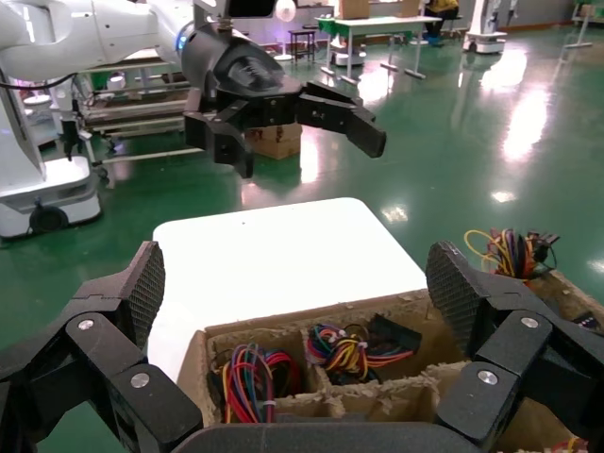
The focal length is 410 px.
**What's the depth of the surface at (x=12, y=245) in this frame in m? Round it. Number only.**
2.1

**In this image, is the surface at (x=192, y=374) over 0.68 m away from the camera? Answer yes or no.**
no

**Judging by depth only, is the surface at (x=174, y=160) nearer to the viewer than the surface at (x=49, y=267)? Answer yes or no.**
no

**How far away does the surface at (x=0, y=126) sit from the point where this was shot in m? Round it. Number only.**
1.8

